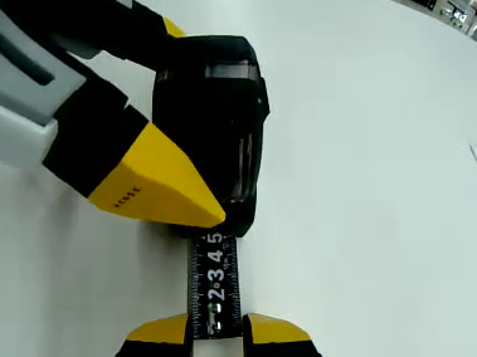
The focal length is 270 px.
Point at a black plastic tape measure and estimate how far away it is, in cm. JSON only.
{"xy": [214, 307], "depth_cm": 11.3}
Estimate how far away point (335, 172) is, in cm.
17.1
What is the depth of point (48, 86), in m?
0.055
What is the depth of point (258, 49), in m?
0.242
